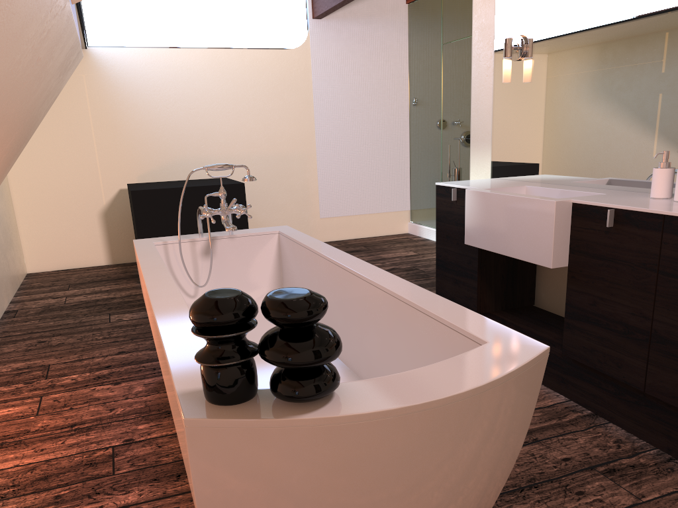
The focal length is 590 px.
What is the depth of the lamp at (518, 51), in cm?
293.5
